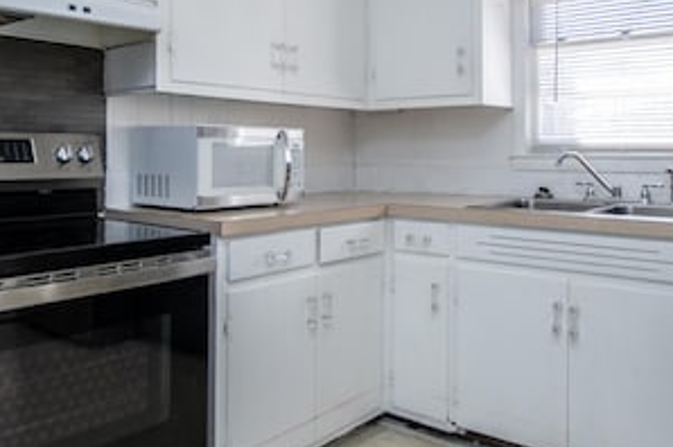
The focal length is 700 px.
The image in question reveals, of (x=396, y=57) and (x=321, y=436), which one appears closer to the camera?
(x=321, y=436)

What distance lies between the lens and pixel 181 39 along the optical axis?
2.33m

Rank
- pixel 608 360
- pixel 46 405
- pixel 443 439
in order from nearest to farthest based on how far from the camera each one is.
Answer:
pixel 46 405, pixel 608 360, pixel 443 439

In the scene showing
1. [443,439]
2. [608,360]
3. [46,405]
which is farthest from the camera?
[443,439]

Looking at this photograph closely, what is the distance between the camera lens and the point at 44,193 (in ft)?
7.20

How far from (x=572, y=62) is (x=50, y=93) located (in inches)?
83.0

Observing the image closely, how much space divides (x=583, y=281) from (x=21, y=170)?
184 centimetres

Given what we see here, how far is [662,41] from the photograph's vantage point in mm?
2763

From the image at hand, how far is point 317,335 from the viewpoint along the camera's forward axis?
2541 mm

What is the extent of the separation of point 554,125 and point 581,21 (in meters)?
0.45

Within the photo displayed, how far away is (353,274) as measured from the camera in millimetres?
2695

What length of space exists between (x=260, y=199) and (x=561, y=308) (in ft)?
3.55

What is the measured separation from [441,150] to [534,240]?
38.7 inches

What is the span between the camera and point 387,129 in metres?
3.55

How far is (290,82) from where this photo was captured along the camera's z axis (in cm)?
282

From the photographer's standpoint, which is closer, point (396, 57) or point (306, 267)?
point (306, 267)

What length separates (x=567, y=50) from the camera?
9.83 feet

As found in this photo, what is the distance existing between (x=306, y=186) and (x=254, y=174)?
1011 millimetres

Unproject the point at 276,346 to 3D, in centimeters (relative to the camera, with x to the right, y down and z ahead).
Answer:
(-20, 40, 238)

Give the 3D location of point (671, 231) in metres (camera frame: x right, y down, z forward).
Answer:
(1.01, 0.01, 2.19)

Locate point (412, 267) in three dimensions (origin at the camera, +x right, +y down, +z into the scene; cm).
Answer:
(29, 16, 281)

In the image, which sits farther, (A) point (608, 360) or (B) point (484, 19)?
(B) point (484, 19)

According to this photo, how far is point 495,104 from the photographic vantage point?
2.99m
